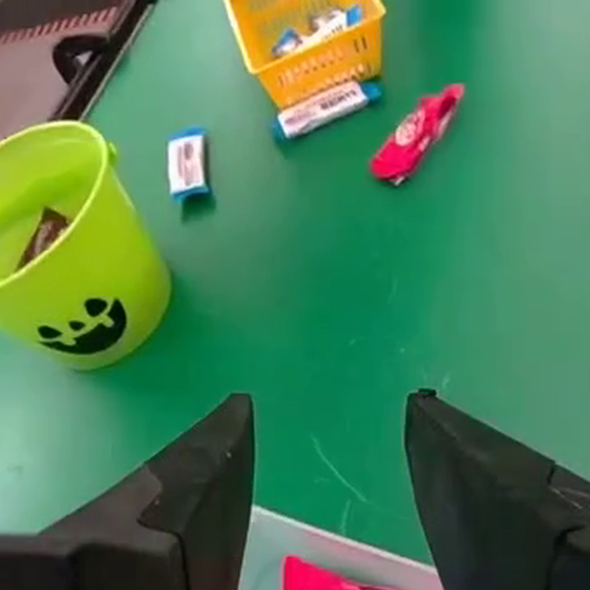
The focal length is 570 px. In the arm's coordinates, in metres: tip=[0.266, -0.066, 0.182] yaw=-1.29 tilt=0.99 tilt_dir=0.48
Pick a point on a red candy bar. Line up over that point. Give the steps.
Red candy bar: at (420, 131)
Going straight down, the gripper lands at: (419, 583)
Error right in the picture ≈ 0.042 m
Error up in the picture ≈ 0.292 m
Picture right, in the arm's axes = (cos(yaw), sin(yaw)) = (cos(-1.29), sin(-1.29)) = (0.277, -0.961)
Picture up, in the arm's axes = (-sin(yaw), cos(yaw)) = (0.961, 0.277)
Move = error right × picture right + error up × picture up = 0.042 × (0.277, -0.961) + 0.292 × (0.961, 0.277) = (0.292, 0.041) m
New position = tip + move = (0.266, -0.066) + (0.292, 0.041) = (0.558, -0.025) m
Length of the move = √(0.292² + 0.041²) = 0.295 m
Already lined up (within 0.02 m)? 0.295 ≥ 0.02, so no
